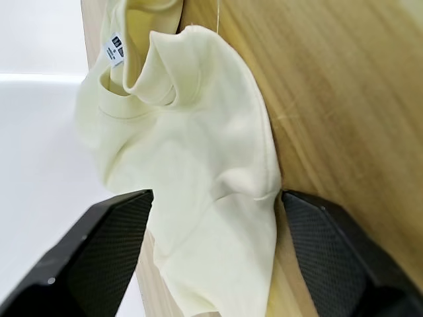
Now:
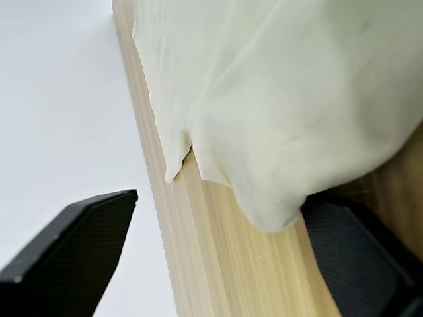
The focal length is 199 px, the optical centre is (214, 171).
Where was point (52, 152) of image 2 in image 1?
[26, 250]
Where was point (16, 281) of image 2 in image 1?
on the gripper
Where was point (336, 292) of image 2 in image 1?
on the gripper
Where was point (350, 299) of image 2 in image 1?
on the gripper
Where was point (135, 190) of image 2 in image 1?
on the gripper
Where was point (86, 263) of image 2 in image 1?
on the gripper
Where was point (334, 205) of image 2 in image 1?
on the gripper
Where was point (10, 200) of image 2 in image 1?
out of view
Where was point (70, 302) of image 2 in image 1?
on the gripper
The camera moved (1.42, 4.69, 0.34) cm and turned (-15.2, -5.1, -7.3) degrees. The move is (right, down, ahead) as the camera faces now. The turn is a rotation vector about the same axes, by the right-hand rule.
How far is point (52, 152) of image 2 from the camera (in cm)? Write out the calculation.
Match in image 1: (26, 250)
Lens distortion: small
Corrected for the turn = (26, 250) rotated by (15.2, 5.1, 7.3) degrees = (61, 170)
Disparity in y = 170 - 152 = 18 px
Pixels from centre = 170 - 171 = -1 px
Depth = (focal length * move down - pixels from centre * move ahead) / disparity = (199 * 4.69 - (-1) * 0.34) / 18 = (933.31 - (-0.34)) / 18 = 933.65 / 18 = 51.9 cm
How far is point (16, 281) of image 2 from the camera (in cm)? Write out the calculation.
Match in image 1: it moves with the camera, so can't triangulate
Depth: about 4.2 cm
